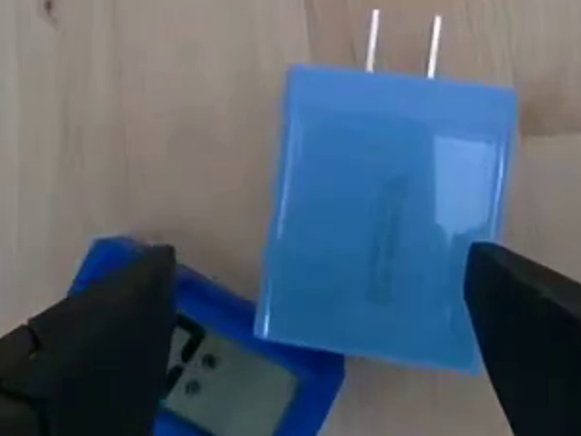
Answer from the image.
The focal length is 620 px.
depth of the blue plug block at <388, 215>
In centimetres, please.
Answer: Around 12.0 cm.
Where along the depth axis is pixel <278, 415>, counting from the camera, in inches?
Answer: Roughly 5.4 in from the viewpoint.
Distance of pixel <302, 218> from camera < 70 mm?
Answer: no
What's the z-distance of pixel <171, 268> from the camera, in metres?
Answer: 0.100 m, roughly.
